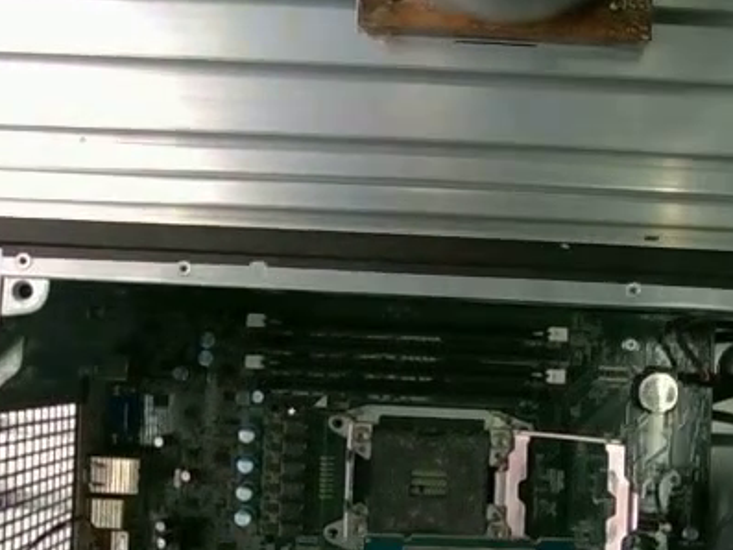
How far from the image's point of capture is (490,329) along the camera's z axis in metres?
0.37

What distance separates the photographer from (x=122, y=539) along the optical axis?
354 millimetres

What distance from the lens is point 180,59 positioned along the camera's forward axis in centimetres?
42.0

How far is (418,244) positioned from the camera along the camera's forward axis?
0.737 feet

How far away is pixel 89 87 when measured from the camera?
42.1 cm

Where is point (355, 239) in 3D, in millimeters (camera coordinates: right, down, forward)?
(-3, -11, 227)

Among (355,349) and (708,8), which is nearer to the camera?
(355,349)

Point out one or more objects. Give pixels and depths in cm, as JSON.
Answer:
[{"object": "square brown plate", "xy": [536, 30], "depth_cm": 39.7}]

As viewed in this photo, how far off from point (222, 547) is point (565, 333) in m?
0.20

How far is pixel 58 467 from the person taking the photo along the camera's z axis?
0.32 meters

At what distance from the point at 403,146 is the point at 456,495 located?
7.38 inches

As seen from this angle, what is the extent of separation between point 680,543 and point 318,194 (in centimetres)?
26.2

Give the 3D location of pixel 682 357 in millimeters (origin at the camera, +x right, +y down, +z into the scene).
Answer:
(160, 41, 359)

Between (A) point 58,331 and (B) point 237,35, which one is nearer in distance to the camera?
(A) point 58,331

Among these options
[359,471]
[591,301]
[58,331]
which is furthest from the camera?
[359,471]

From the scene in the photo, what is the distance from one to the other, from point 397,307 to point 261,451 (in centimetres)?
10.0

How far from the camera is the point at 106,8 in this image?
0.43m

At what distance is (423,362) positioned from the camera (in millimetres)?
367
